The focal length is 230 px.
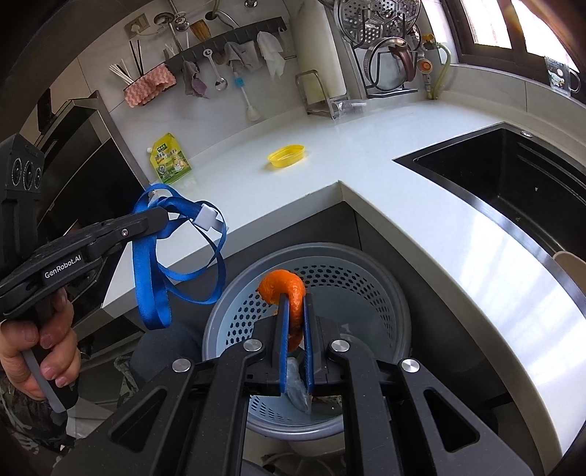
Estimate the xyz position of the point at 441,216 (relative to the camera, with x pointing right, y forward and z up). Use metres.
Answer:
(0.154, 0.199, 0.034)

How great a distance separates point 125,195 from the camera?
0.647m

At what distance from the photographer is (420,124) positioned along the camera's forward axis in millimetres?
396

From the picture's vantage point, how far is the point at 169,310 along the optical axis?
160 mm

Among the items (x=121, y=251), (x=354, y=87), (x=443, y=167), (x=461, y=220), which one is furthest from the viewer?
(x=354, y=87)

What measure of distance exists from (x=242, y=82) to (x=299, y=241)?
0.654 meters

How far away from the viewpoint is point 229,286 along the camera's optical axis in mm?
330

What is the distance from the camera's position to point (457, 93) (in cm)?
44.5

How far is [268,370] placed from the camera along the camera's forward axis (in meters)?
0.069

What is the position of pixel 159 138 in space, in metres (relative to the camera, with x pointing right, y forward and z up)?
(-0.496, 0.646, 0.410)

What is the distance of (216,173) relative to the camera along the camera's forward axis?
1.825ft

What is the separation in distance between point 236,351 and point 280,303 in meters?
0.039

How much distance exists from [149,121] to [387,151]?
0.791 metres

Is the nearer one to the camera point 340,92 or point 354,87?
point 340,92

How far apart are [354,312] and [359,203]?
20.6 centimetres

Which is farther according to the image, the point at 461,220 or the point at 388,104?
the point at 388,104

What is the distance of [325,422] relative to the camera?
0.165 meters

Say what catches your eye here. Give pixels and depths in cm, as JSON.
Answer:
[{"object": "curled orange peel", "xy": [284, 283], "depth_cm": 12.3}, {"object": "basket", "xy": [385, 289], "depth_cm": 25.8}]
